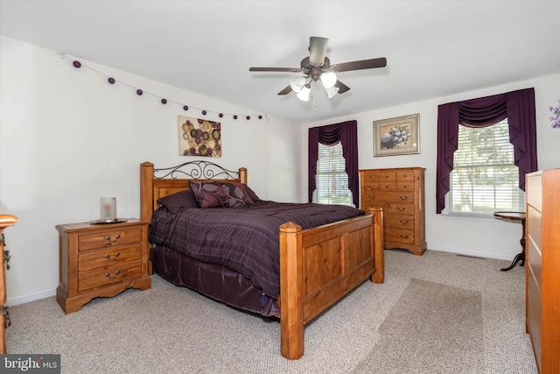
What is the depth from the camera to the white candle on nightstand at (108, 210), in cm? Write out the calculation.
Edges: (108, 197), (108, 220)
Actual size across the line of sight ≈ 22.8 cm
Apparent size = 220 - 197 = 23 px
Focal length ≈ 270 px
Distance from the camera = focal length × actual size / apparent size = 270 × 22.8 / 23 = 267.7 cm
